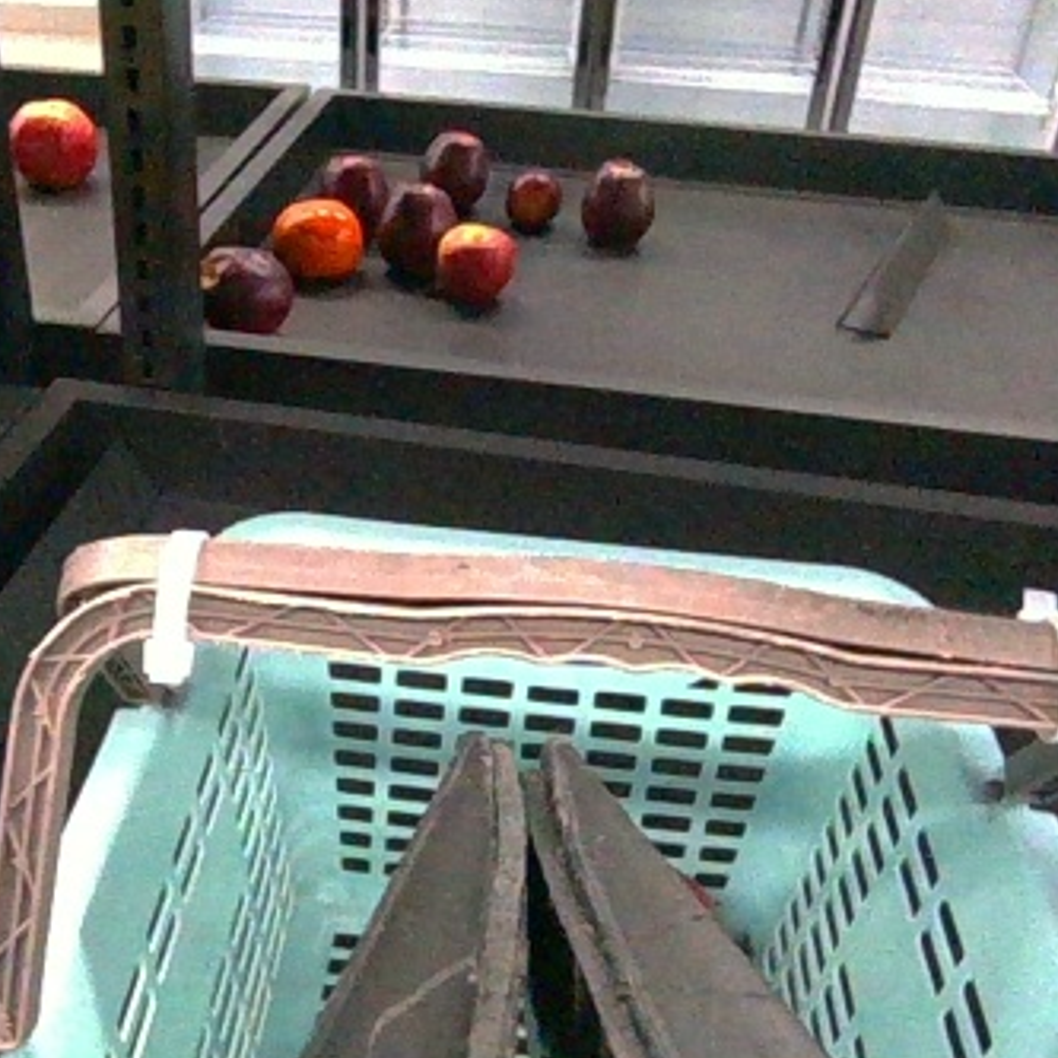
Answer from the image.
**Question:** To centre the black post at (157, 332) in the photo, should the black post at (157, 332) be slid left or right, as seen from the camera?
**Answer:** right

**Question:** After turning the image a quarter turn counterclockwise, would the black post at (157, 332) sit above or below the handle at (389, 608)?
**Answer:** below

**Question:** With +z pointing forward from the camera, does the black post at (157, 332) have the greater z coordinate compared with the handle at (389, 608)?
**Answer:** yes

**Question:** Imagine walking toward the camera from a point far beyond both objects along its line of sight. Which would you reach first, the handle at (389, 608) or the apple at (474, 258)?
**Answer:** the apple

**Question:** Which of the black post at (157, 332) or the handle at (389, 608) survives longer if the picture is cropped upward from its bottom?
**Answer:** the black post

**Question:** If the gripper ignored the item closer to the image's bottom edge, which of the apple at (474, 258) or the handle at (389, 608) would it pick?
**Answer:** the apple

